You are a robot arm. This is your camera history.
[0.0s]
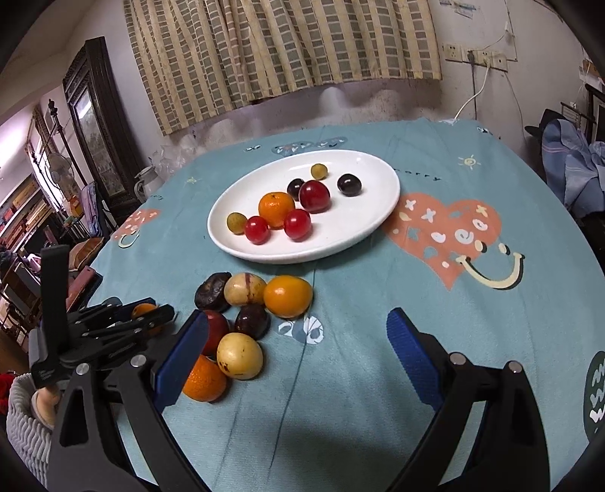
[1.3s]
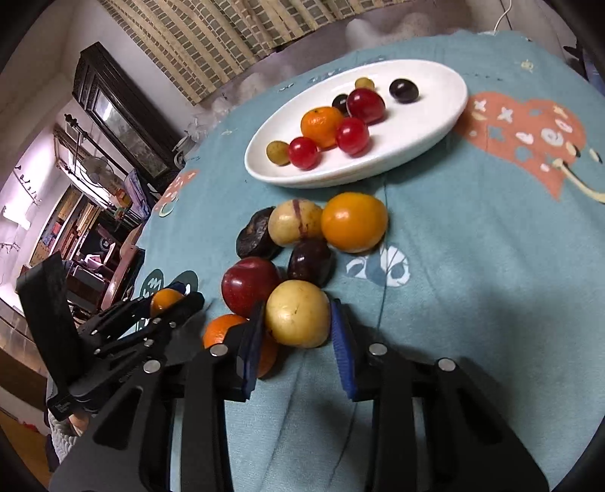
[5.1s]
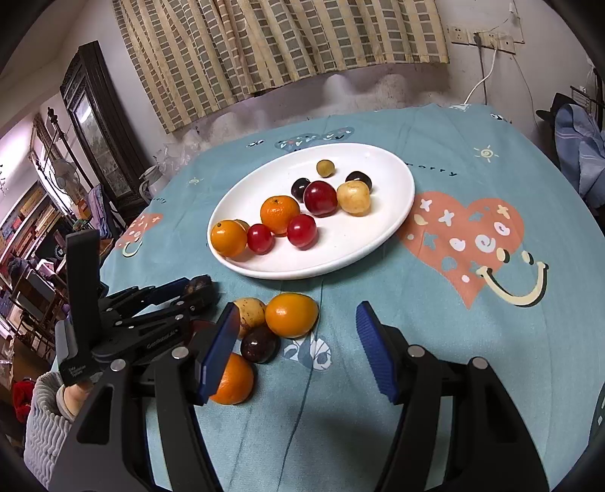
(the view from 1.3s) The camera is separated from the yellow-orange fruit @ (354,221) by 12.4 centimetres.
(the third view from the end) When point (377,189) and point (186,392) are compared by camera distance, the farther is point (377,189).
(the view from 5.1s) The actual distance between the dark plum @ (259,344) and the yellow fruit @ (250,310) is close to 2.8 centimetres.
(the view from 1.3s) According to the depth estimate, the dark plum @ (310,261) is 13.5 centimetres from the camera.
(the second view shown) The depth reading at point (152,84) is 100.9 centimetres.
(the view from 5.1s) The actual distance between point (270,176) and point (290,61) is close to 67.9 centimetres.
